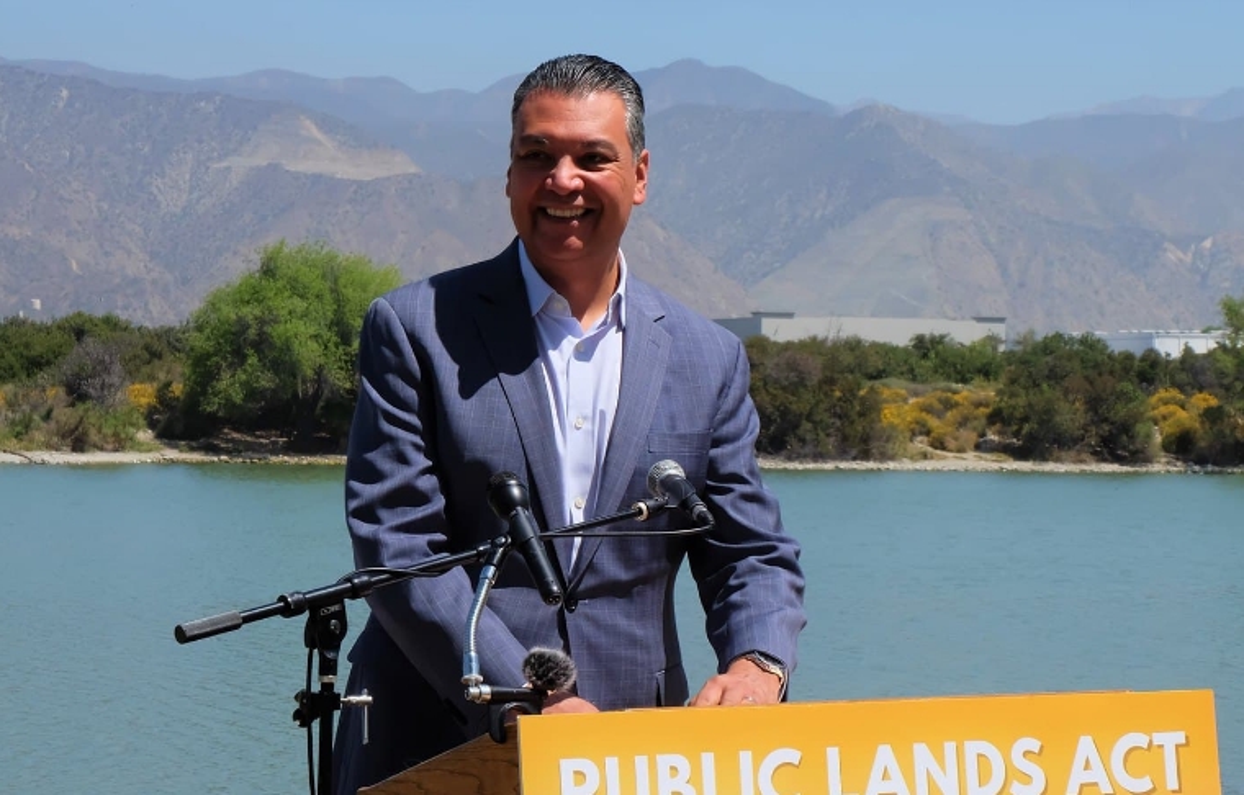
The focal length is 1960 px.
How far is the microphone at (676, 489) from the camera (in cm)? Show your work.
Edges: (660, 460), (702, 528)
Actual size across the line of sight ≈ 10.8 cm
Size in pixels = √((702 - 660)² + (528 - 460)²) = 80 px
Depth = focal length × actual size / size in pixels = 1960 × 10.8 / 80 = 264.6 cm
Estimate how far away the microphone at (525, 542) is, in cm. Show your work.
Edges: (502, 472), (548, 605)
Actual size across the line of sight ≈ 17.9 cm
Size in pixels = √((548 - 502)² + (605 - 472)²) = 141 px
Depth = focal length × actual size / size in pixels = 1960 × 17.9 / 141 = 248.8 cm
